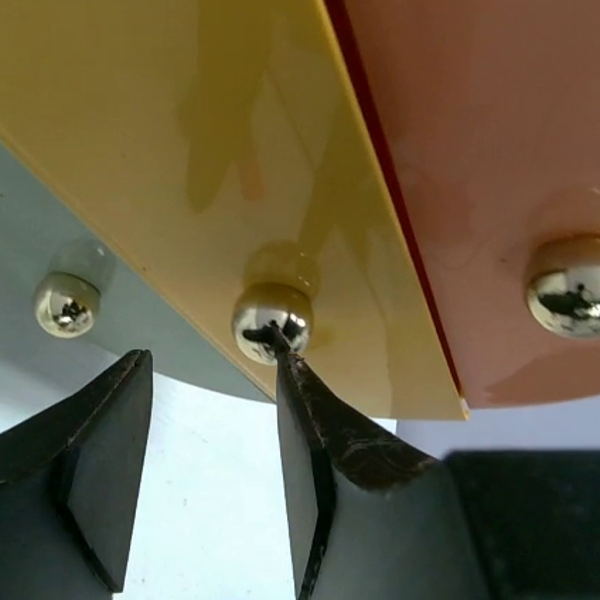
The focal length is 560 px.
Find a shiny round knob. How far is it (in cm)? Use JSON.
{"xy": [585, 289], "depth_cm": 11.4}
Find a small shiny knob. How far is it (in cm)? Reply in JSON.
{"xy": [263, 306], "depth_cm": 15.1}
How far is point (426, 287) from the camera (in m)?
0.145
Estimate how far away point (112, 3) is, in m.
0.091
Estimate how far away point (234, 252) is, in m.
0.146
